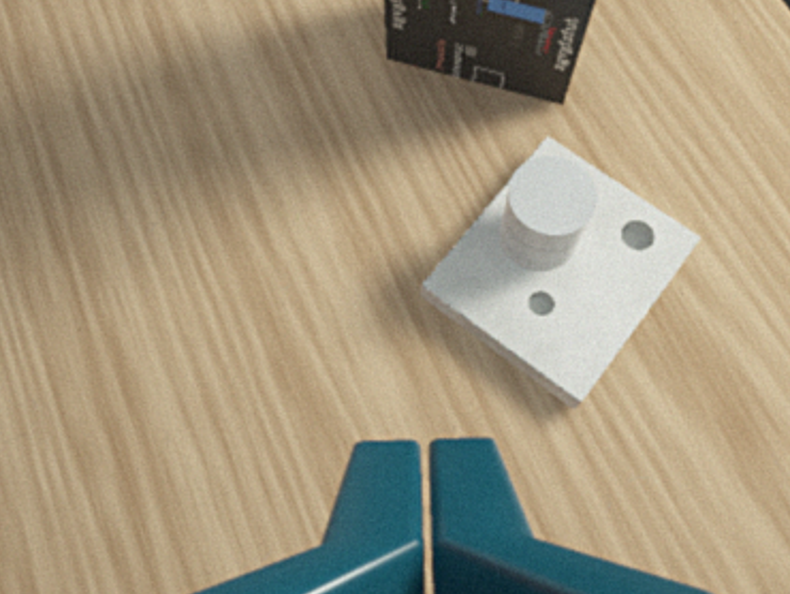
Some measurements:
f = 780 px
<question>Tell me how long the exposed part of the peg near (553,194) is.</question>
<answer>3.4 centimetres</answer>
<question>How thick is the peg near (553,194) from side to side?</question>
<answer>3.2 centimetres</answer>
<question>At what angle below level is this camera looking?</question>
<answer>69 degrees</answer>
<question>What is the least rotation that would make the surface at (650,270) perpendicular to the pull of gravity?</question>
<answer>0 degrees</answer>
